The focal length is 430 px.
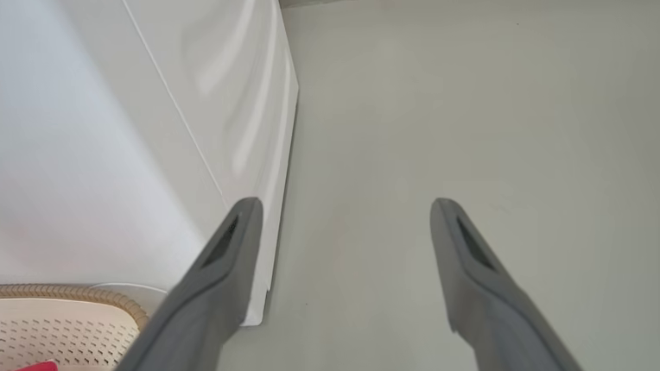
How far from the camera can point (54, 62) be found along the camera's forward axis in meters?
0.20

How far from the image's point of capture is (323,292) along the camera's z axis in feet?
1.63

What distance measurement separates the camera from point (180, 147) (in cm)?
29.6

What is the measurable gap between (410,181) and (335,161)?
0.11 m

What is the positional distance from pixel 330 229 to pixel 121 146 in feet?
1.09

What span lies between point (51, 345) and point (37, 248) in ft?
0.56

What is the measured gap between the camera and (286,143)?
61.4cm

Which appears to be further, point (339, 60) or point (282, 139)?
point (339, 60)

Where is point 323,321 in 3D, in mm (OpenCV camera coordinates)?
(-8, 147, 474)

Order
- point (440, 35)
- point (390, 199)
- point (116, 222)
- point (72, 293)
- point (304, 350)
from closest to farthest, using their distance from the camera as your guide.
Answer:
point (116, 222), point (72, 293), point (304, 350), point (390, 199), point (440, 35)

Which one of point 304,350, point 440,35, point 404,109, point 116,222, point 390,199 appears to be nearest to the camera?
point 116,222

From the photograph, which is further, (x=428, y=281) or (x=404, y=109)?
(x=404, y=109)

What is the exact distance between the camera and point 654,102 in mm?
589

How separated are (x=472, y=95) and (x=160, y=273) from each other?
1.698 feet

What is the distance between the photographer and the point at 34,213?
0.31 m

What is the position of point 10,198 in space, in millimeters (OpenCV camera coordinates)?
(-226, 10, 295)

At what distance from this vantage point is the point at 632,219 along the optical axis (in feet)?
1.61

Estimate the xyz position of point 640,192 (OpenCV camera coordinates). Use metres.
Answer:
(0.376, 0.010, 0.509)

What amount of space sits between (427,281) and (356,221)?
11.6 cm

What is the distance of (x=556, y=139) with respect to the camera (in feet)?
1.90

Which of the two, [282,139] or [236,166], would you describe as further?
[282,139]

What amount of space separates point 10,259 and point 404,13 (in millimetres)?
758

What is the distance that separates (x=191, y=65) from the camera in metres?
0.31
